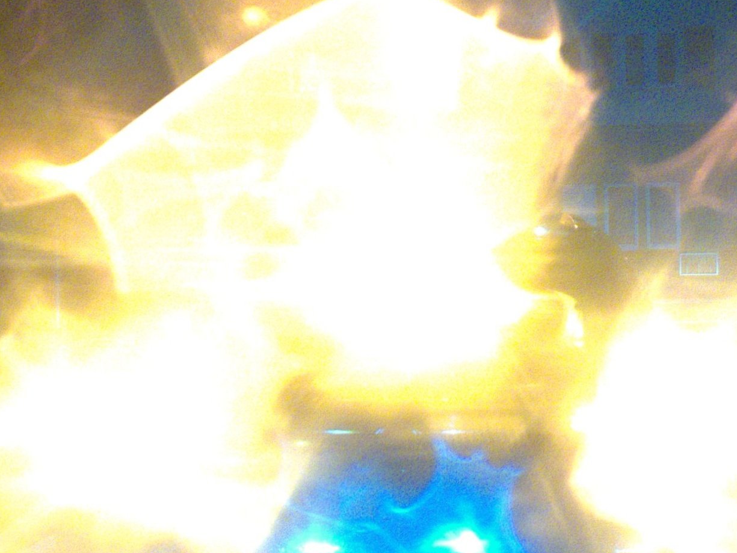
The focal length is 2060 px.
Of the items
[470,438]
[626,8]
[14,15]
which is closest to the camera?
[470,438]

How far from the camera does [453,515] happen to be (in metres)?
4.90

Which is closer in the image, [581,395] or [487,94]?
[581,395]

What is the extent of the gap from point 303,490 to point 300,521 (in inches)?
3.7

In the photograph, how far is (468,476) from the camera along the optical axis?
4891 mm

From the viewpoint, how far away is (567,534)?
16.2 ft

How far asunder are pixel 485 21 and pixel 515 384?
1780 inches

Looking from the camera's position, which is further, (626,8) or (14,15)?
(14,15)

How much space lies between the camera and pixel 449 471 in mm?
4899

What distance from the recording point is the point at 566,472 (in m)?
4.90

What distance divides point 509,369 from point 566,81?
44.6m

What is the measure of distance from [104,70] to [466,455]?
68472 millimetres

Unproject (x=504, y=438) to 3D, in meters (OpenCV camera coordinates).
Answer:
(0.32, 0.38, 4.90)

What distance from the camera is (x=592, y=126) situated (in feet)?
161

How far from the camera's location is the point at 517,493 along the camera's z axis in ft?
16.0

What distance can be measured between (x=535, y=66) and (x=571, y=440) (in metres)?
44.7

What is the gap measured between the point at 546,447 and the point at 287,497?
24.8 inches

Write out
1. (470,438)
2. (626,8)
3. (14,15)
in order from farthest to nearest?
(14,15) > (626,8) > (470,438)

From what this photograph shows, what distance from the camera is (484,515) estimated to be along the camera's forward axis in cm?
488

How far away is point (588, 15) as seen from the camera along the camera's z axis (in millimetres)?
48926

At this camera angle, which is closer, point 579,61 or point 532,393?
point 532,393

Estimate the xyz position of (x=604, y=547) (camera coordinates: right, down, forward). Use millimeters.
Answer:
(561, 641, 4883)

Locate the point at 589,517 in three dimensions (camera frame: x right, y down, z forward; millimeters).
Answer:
(526, 570, 4894)
